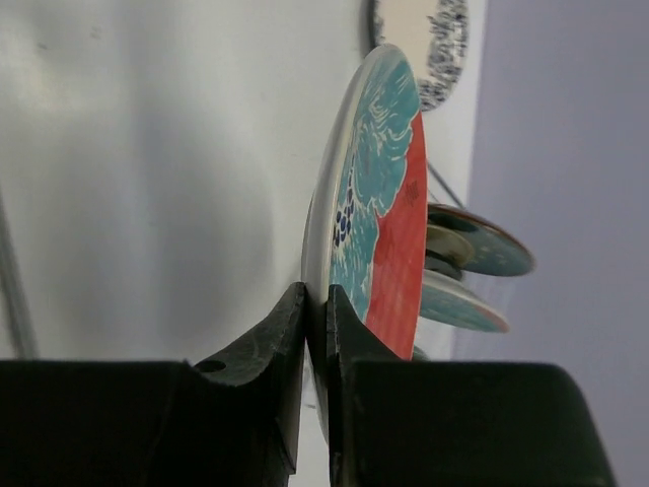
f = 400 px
further back: the point at (460, 192) or the point at (400, 412): point at (460, 192)
further back: the point at (40, 273) or the point at (605, 317): point at (605, 317)
further back: the point at (259, 117) or the point at (502, 89): point at (502, 89)
the point at (213, 322) depth (from camera) (cm): 45
straight-line distance the point at (460, 192) to the point at (259, 117) (cm): 45
